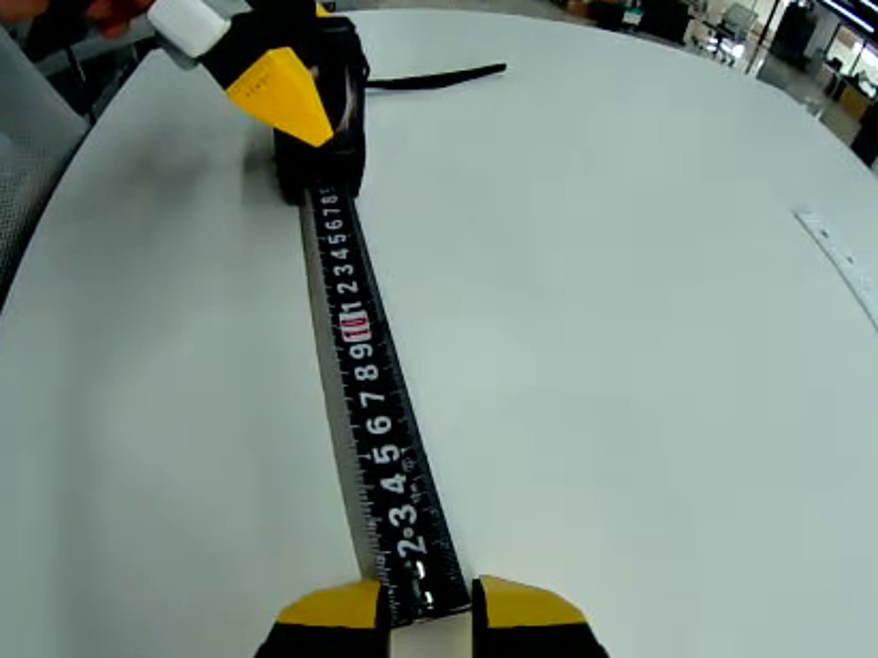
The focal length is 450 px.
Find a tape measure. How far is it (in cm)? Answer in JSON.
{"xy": [392, 496], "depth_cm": 12.6}
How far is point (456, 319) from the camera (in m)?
0.183
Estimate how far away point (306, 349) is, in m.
0.168
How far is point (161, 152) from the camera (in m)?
0.236
